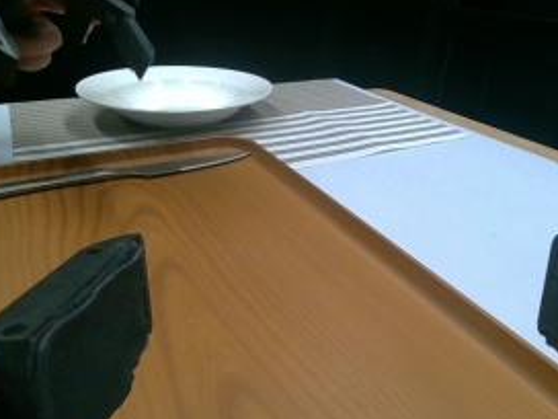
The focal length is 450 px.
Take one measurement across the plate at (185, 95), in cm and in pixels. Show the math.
Physical span ≈ 19.4 cm
Edge pixels: (81, 96), (263, 96)
Apparent span = 263 - 81 = 182 px
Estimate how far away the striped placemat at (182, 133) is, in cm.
50.7
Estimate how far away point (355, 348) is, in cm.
21.1
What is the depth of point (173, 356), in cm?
19.9
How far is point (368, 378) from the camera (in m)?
0.195
